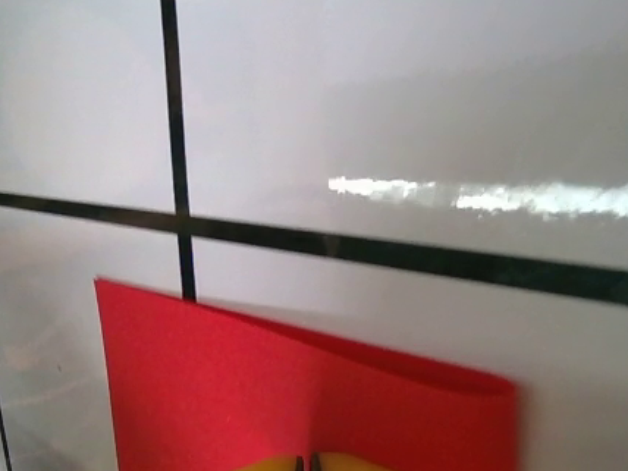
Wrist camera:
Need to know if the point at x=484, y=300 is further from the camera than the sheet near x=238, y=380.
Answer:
No.
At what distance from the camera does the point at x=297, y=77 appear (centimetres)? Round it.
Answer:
Around 8 centimetres.
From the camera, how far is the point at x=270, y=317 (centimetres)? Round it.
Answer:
I'd estimate 9 centimetres.
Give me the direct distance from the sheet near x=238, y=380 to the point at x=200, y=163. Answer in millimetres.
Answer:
Somewhere around 38 millimetres.
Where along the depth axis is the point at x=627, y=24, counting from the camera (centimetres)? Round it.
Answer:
Depth: 6 centimetres.
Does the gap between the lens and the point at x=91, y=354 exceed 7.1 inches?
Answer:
No.
